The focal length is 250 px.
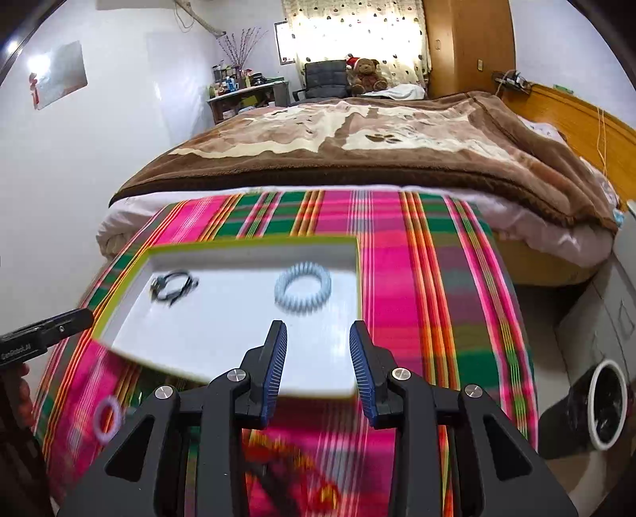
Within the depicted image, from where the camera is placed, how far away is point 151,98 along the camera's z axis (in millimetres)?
1193

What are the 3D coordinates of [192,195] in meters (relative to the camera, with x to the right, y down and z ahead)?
(-0.309, -0.179, 0.542)

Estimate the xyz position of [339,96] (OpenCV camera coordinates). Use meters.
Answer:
(0.214, -1.547, 1.829)

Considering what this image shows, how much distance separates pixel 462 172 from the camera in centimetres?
39.9

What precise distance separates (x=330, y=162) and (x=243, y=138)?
575mm

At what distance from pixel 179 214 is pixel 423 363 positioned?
0.435 metres

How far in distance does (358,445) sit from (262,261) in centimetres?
20.1

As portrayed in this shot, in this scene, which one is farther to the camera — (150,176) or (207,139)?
(207,139)

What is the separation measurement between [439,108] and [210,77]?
7.135 ft

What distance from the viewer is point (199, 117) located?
1.807 metres

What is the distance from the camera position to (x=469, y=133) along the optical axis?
0.801m

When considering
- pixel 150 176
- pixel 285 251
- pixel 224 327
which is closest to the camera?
pixel 224 327

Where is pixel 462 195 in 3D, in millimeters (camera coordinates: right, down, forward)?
(282, -138, 398)

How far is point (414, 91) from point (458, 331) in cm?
234.7

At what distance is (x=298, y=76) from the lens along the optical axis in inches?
77.26

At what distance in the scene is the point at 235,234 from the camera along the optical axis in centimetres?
31.8

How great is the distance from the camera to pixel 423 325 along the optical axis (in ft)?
0.618

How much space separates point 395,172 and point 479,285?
0.308 meters

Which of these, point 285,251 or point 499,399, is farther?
point 285,251

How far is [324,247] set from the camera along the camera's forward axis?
0.244 meters

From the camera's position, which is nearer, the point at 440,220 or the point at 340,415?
the point at 340,415

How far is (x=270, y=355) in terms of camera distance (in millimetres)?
88

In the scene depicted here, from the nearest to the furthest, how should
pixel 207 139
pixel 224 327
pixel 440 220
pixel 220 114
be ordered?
pixel 224 327, pixel 440 220, pixel 207 139, pixel 220 114
